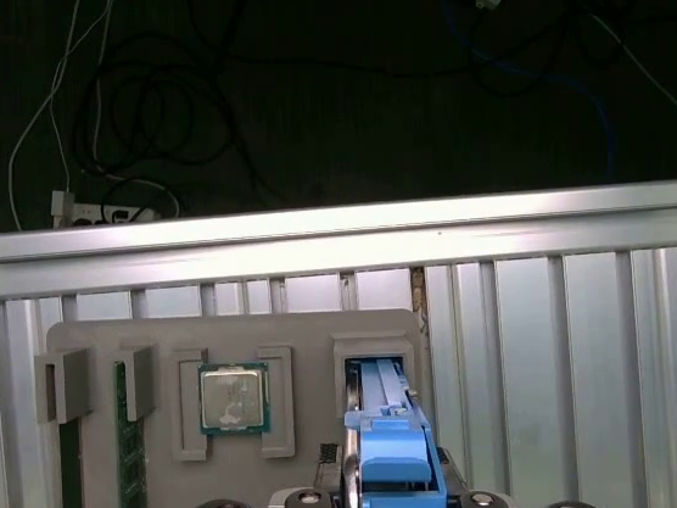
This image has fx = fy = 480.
How far do you reckon the disk seen at <385, 397> is from the ribbed metal table seen at <549, 344>?
a) 15 cm
b) 25 cm
c) 8 cm
Answer: a
the camera and the disk seen at <385, 397> less than 25 cm apart?
a) No
b) Yes
Answer: b
distance camera the memory stick seen at <129, 465>
a) 12 cm
b) 25 cm
Answer: b
If I'm looking through this camera, how far away is the ribbed metal table seen at <549, 344>?
a) 14 cm
b) 7 cm
c) 27 cm
Answer: c
Is the point at <199, 33> nearer to the camera than the grey tray seen at <295, 330>, or the other way round?
a) the point at <199, 33>
b) the grey tray seen at <295, 330>
Answer: b
How far away does the point at <675, 267> sit from the point where this was shot?
a) 27 cm
b) 42 cm
c) 18 cm
Answer: a
When you look at this picture and think about how far things are from the camera, which would you say is nearer, the point at <499, 143> or the point at <105, 262>?
a) the point at <105, 262>
b) the point at <499, 143>
Answer: a
camera to the point at <311, 22> distance pls
a) 27 cm
b) 70 cm
c) 113 cm
d) 43 cm
Answer: c
